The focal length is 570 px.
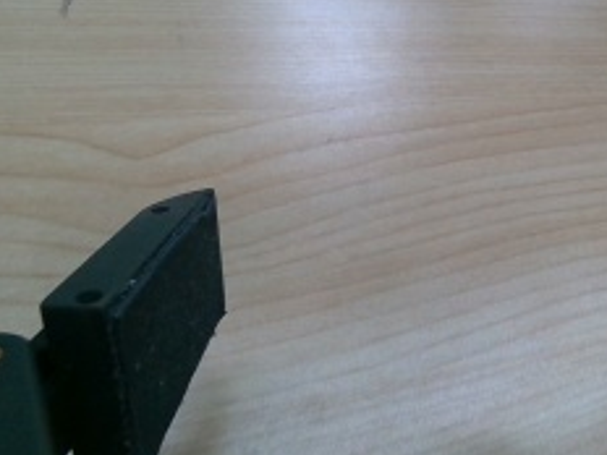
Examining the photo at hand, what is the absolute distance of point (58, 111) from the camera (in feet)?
0.54

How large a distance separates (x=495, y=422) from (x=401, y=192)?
0.07 metres

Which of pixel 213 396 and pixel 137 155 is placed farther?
pixel 137 155

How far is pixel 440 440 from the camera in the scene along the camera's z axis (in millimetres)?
115

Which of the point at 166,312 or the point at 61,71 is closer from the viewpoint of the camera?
the point at 166,312

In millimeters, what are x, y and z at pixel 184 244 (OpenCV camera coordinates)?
(-16, 2, 83)

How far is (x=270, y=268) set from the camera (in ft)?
0.45

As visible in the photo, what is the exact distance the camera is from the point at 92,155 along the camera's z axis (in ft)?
0.51

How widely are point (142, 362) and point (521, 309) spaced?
97mm

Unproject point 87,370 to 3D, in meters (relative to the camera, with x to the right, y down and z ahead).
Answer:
(-0.024, 0.016, 0.067)

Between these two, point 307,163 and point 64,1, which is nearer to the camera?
point 307,163

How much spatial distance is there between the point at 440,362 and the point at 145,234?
74mm

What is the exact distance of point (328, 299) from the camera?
0.13 meters

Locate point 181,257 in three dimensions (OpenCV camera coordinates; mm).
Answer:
(-17, 4, 83)

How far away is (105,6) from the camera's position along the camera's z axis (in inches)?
7.66

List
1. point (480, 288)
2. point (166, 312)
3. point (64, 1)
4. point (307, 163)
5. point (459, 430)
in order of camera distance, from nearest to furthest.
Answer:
point (166, 312) → point (459, 430) → point (480, 288) → point (307, 163) → point (64, 1)

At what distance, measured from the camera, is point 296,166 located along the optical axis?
15.8 cm

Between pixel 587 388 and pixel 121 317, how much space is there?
0.11 metres

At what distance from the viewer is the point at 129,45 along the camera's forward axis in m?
0.18

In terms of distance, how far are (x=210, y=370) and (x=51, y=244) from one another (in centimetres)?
4.8

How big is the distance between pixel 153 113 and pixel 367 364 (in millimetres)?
93

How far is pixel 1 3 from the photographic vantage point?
0.625ft

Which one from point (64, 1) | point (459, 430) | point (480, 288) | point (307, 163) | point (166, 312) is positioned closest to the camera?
point (166, 312)
